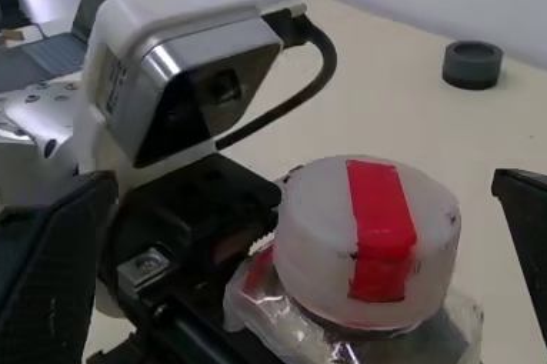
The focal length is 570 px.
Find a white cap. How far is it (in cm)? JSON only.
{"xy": [367, 227], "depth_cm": 9.8}
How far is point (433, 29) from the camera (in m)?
0.735
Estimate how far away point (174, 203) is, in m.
0.164
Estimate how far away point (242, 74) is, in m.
0.147
